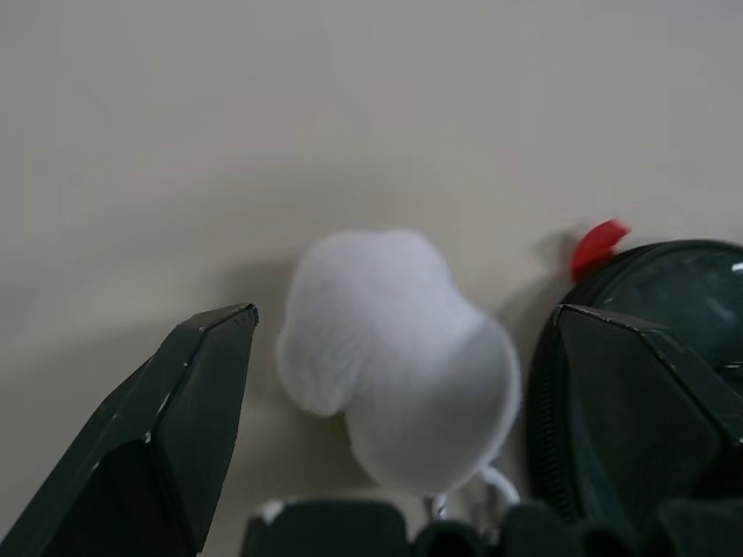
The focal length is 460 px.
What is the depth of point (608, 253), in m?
0.16
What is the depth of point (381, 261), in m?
0.12
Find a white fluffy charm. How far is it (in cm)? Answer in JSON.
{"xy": [383, 345], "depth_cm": 10.4}
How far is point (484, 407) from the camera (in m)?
0.10
